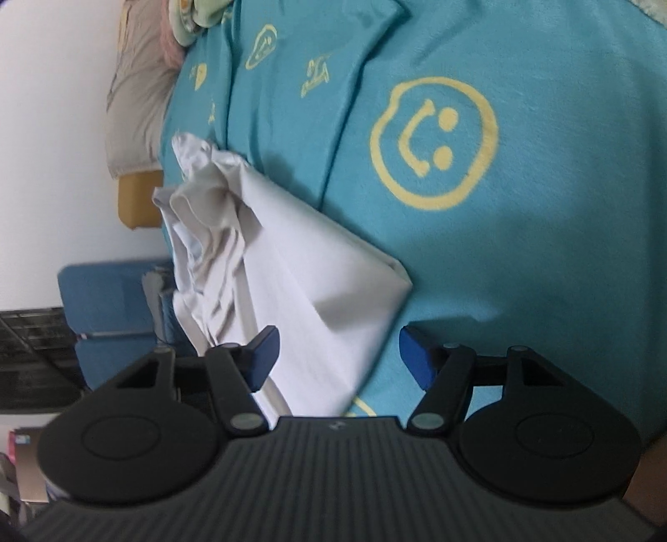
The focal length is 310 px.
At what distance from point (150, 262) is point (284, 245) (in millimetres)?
1347

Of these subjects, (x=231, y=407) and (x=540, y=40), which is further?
(x=540, y=40)

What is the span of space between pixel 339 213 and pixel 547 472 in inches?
7.02

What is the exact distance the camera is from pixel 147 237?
3.928 feet

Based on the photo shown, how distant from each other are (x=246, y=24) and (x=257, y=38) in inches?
2.81

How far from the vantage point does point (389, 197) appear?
0.164 metres

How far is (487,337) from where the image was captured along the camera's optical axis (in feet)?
0.401

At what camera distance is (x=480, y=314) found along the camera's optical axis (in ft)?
0.412

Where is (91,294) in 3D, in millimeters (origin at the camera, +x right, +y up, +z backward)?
(-1139, -171, -1088)

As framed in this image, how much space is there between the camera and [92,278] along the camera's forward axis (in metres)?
1.073

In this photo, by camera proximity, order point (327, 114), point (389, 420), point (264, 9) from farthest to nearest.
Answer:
point (264, 9), point (327, 114), point (389, 420)

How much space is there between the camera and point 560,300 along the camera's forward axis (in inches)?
3.81

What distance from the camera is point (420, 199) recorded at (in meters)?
0.149

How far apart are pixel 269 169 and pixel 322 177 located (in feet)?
0.286

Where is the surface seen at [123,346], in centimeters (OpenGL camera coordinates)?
(-108.9, -44.7, -124.6)

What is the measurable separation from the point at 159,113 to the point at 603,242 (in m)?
1.053

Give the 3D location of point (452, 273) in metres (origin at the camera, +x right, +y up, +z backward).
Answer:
(0.052, -0.007, -0.136)

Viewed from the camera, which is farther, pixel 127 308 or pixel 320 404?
pixel 127 308

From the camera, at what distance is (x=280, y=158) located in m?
0.256

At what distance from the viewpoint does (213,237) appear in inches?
10.10

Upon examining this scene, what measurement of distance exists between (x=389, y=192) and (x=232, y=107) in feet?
1.061

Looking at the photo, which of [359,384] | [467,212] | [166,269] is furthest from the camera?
[166,269]

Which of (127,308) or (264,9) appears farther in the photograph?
(127,308)
